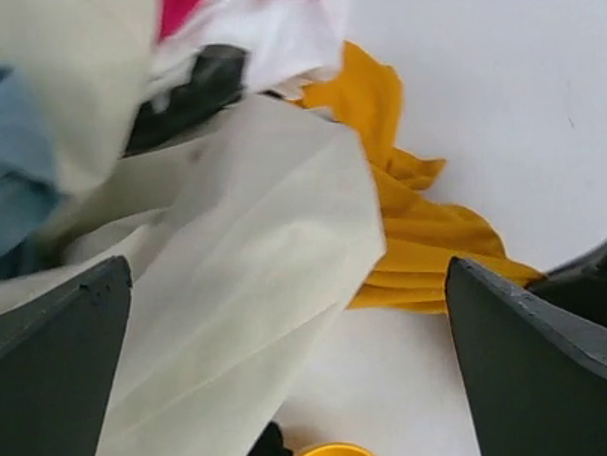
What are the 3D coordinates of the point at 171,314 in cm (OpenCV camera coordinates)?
(-4.5, 2.9, 20.2)

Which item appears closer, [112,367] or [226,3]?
[112,367]

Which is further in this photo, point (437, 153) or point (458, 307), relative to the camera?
point (437, 153)

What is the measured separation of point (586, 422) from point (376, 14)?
526mm

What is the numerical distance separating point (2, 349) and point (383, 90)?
1.582ft

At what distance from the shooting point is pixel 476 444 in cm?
53.6

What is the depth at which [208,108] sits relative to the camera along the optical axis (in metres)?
0.354

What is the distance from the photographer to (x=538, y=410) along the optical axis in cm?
9.8

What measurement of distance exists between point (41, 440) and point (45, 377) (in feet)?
0.033

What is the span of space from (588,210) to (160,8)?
0.514 metres

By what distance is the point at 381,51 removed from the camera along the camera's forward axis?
0.552 metres

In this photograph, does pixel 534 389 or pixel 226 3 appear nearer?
pixel 534 389

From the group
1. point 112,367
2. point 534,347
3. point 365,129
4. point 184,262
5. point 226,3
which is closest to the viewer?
point 534,347

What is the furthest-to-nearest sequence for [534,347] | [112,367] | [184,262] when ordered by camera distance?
[184,262] > [112,367] > [534,347]

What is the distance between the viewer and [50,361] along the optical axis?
103 mm

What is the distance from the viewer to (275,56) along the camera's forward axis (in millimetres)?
384

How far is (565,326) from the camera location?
101mm

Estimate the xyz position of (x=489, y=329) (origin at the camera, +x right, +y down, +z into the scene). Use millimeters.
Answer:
(37, 20, 121)

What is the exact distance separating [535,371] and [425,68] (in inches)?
20.20

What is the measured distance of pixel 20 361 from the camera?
0.092m

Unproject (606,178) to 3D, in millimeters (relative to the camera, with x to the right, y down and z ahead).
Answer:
(339, -56, 668)

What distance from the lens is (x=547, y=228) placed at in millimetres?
618

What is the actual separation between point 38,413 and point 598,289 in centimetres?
37.8
